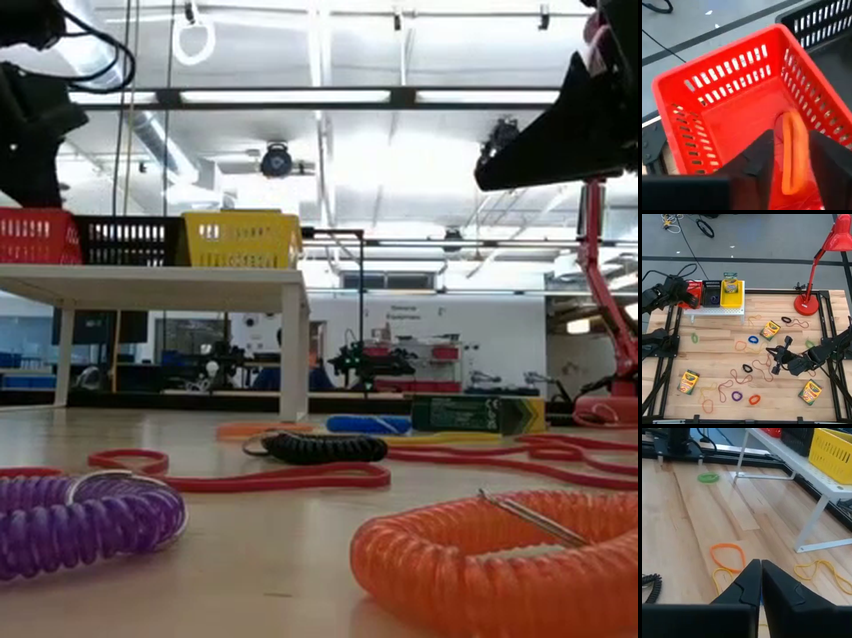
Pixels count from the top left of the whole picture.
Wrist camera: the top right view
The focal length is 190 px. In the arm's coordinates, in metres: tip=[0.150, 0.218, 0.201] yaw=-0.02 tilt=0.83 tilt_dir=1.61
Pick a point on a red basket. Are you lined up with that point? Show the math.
Red basket: at (733, 87)
Spot straight below the gripper: (791, 162)
Gap right in the picture ≈ -0.054 m
Gap up in the picture ≈ 0.069 m
Picture right, in the arm's axes = (cos(yaw), sin(yaw)) = (cos(-0.02), sin(-0.02)) = (1.000, -0.020)
Picture up, in the arm's axes = (-sin(yaw), cos(yaw)) = (0.020, 1.000)
Move = gap right × picture right + gap up × picture up = -0.054 × (1.000, -0.020) + 0.069 × (0.020, 1.000) = (-0.053, 0.070) m
Goal = tip + move = (0.150, 0.218) + (-0.053, 0.070) = (0.097, 0.288) m
Distance to move = √((-0.053)² + 0.070²) = 0.088 m
Lined up (within 0.02 m)? 0.088 ≥ 0.02, so no
